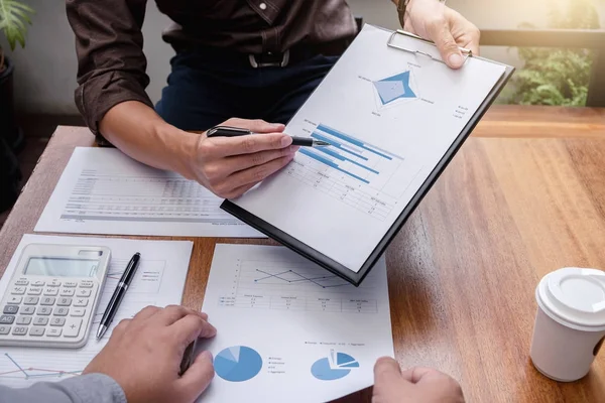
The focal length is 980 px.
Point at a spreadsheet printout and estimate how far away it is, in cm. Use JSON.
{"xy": [132, 199], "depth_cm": 122.0}
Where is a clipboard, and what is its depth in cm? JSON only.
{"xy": [412, 202], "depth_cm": 108.0}
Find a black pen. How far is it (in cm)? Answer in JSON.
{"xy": [245, 132], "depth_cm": 113.7}
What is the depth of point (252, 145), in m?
1.114
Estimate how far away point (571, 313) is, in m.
0.952
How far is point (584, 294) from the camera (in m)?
0.962
